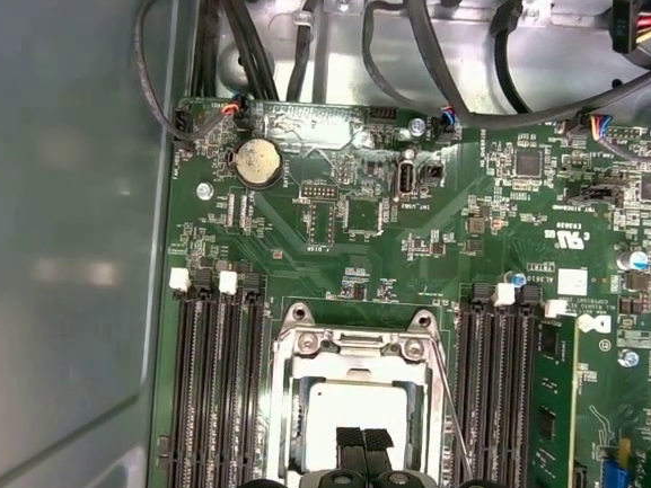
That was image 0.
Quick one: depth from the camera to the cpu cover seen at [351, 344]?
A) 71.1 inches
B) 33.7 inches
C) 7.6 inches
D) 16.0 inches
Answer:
C) 7.6 inches
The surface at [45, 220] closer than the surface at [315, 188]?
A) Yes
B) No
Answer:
A) Yes
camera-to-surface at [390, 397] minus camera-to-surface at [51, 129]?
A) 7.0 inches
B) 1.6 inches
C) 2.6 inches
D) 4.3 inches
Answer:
C) 2.6 inches
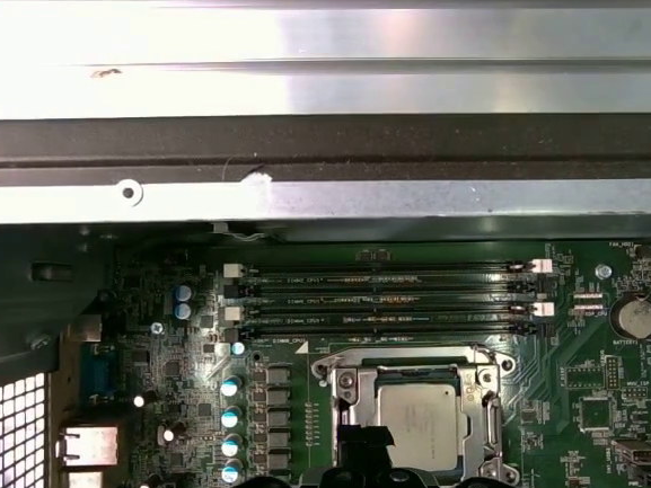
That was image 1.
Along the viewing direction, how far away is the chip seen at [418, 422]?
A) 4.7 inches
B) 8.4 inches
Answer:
B) 8.4 inches
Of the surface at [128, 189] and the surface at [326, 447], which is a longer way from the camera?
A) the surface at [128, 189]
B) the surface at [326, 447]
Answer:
B) the surface at [326, 447]
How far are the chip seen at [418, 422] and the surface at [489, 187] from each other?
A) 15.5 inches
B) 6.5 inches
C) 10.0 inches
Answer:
B) 6.5 inches
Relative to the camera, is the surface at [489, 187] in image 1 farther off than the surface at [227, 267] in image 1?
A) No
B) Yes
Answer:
A) No
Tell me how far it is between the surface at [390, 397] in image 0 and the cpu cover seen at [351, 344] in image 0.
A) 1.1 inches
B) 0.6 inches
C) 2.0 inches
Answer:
A) 1.1 inches
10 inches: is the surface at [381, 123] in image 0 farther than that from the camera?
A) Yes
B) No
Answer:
B) No
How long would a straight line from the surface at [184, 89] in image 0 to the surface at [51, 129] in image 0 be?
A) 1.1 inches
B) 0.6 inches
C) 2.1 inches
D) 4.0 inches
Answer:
D) 4.0 inches
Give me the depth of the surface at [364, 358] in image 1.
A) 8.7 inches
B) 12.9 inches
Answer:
A) 8.7 inches
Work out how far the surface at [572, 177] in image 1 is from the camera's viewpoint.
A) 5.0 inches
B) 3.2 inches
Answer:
B) 3.2 inches
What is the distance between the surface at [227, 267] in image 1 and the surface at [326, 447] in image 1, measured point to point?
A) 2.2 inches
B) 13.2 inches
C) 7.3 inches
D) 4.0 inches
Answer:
D) 4.0 inches
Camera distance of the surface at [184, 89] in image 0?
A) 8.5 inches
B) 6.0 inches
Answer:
A) 8.5 inches
